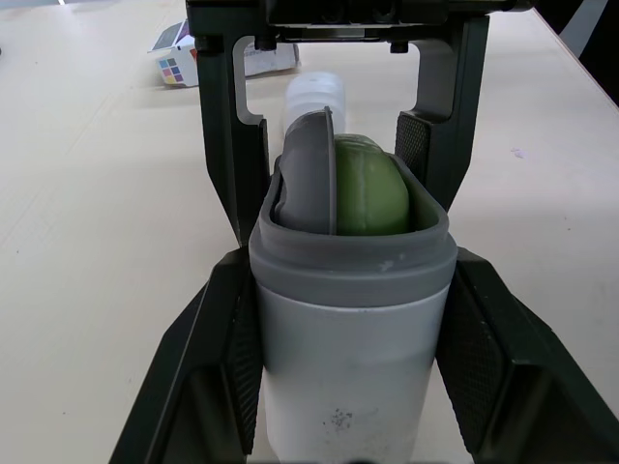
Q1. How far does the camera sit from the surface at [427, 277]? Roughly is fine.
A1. The camera is 7cm from the surface at [427, 277].

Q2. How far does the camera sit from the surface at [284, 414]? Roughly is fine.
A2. The camera is 9cm from the surface at [284, 414].

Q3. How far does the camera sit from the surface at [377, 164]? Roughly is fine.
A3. The camera is 8cm from the surface at [377, 164].

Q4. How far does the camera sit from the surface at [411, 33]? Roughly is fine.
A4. The camera is 10cm from the surface at [411, 33].

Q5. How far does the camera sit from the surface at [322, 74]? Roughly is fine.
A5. The camera is 26cm from the surface at [322, 74].

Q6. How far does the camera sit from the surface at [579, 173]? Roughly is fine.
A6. The camera is 21cm from the surface at [579, 173].

